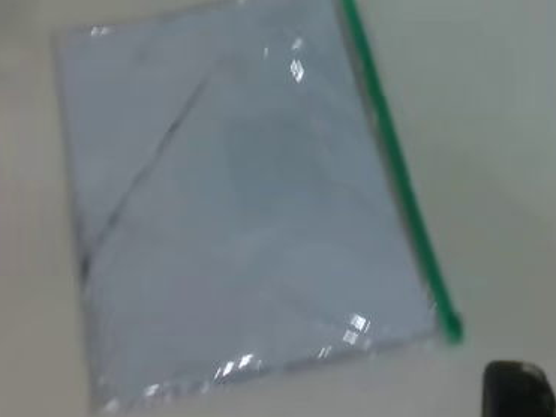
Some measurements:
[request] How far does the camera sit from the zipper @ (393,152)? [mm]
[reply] The zipper @ (393,152) lies at roughly 659 mm from the camera.
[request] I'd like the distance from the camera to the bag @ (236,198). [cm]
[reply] The camera sees the bag @ (236,198) at a depth of 64.3 cm.
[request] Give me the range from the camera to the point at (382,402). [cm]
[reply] From where the picture was taken, the point at (382,402) is about 56.9 cm away.
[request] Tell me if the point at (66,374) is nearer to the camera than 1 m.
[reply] yes
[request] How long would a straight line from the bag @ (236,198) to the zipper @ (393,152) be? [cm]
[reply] The Euclidean distance from the bag @ (236,198) to the zipper @ (393,152) measures 11.9 cm.
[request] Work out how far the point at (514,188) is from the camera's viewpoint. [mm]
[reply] Measured from the camera, the point at (514,188) is 645 mm away.
